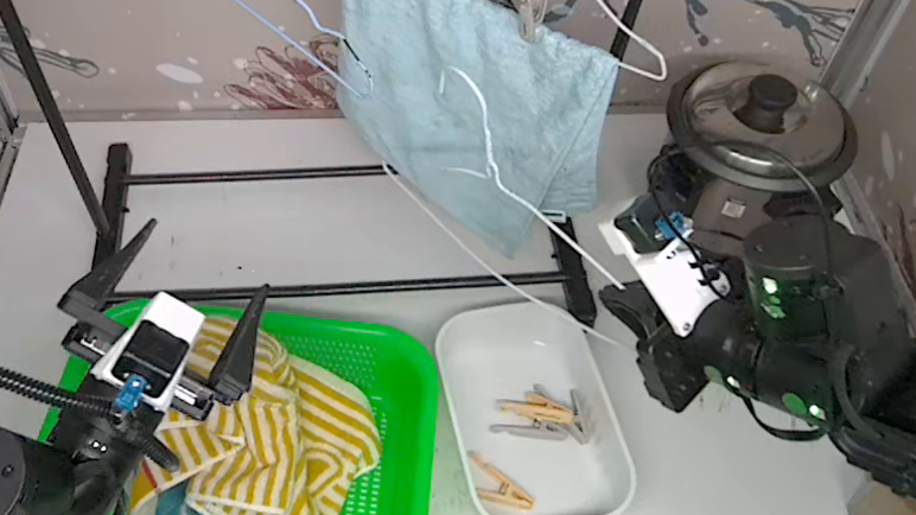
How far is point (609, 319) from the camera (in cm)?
101.1
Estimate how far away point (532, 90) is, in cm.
85.1
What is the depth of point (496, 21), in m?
0.815
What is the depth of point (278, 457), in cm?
82.3
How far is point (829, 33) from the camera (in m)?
1.195
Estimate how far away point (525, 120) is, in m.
0.891
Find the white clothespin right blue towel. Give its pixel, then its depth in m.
(532, 12), 0.763 m
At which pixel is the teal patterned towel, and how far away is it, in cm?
(172, 503), 86.0 cm
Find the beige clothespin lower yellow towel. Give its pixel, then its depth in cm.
(504, 490), 87.7 cm
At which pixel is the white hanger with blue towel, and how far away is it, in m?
(660, 71), 0.732 m
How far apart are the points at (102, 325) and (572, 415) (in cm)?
55.6
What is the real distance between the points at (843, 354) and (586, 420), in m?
0.483
